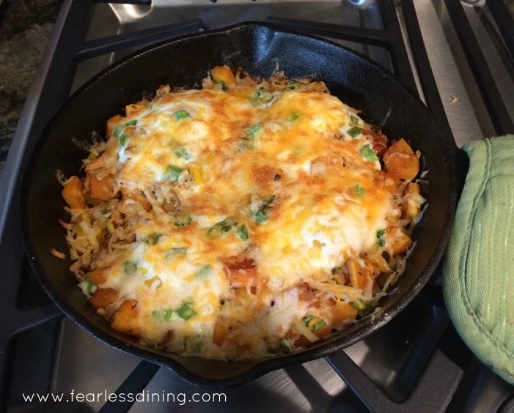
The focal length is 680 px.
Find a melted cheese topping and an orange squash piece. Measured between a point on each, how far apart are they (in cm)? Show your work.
Melted cheese topping: at (245, 218), depth ≈ 38.7 cm
Orange squash piece: at (401, 161), depth ≈ 41.5 cm
Gap in the image plane ≈ 10.0 cm
Depth gap = 41.5 - 38.7 = 2.8 cm
Distance = √(gap in the image plane² + depth gap²) = √(10.0² + 2.8²) = 10.4 cm
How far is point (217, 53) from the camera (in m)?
0.463
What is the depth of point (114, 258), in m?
0.382
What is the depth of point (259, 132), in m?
0.418
